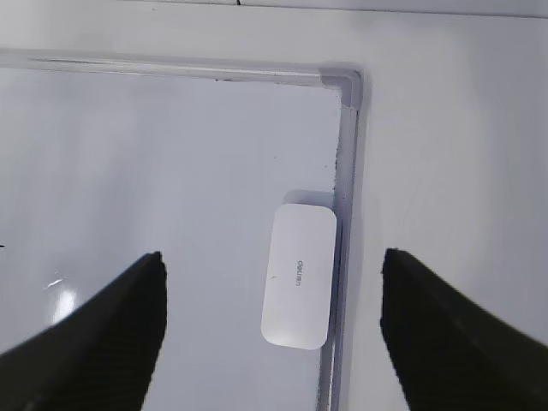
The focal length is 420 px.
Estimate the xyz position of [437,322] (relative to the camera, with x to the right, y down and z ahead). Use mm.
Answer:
(32, 27, 85)

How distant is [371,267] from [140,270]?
1.154 ft

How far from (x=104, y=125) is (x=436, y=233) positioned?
37.9 centimetres

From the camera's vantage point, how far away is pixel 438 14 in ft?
1.555

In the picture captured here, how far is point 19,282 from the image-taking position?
0.449m

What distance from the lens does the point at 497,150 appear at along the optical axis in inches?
17.18

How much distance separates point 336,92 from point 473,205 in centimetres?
18.4

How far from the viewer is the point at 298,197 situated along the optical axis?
438 mm

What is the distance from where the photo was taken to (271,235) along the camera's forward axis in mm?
433

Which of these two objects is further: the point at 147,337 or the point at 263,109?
the point at 263,109

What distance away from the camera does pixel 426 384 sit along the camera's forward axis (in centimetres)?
9.1

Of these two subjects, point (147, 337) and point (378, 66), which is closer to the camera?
point (147, 337)

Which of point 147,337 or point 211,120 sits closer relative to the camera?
point 147,337

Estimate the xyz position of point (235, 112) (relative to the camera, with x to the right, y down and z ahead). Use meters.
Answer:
(-0.045, -0.086, 0.467)

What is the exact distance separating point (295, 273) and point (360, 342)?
9.8cm

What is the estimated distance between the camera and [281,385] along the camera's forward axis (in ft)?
1.307

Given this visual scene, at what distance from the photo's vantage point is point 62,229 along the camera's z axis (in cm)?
45.8
